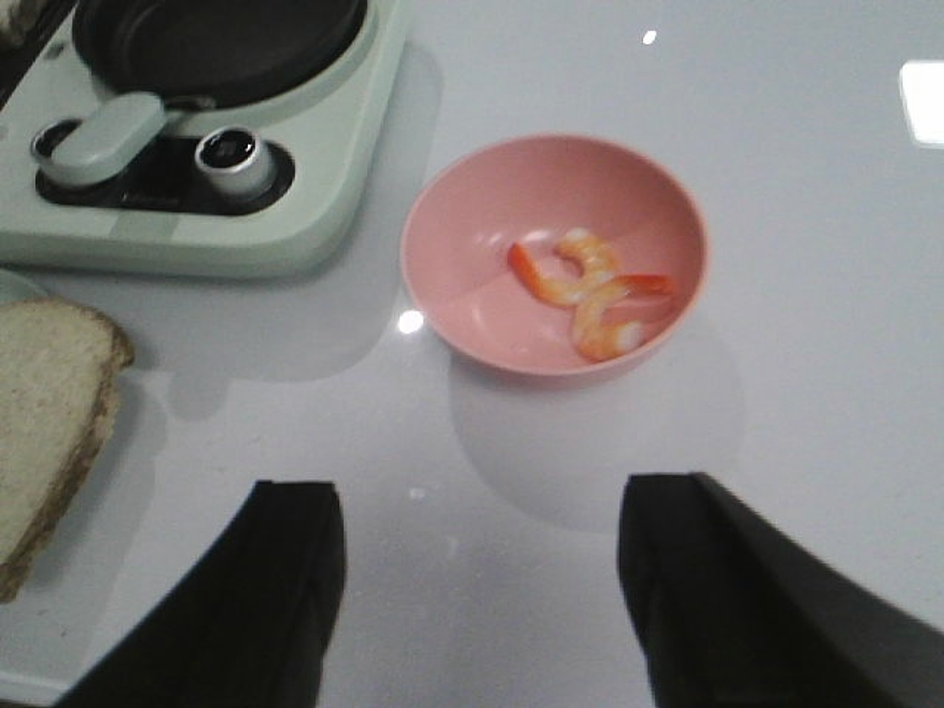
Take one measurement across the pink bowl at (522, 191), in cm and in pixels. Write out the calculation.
Actual size ~ 12.6 cm
Edges: (401, 255), (707, 255)
Apparent size = 707 - 401 = 306 px
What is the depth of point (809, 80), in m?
0.421
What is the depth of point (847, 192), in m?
0.375
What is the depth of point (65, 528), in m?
0.322
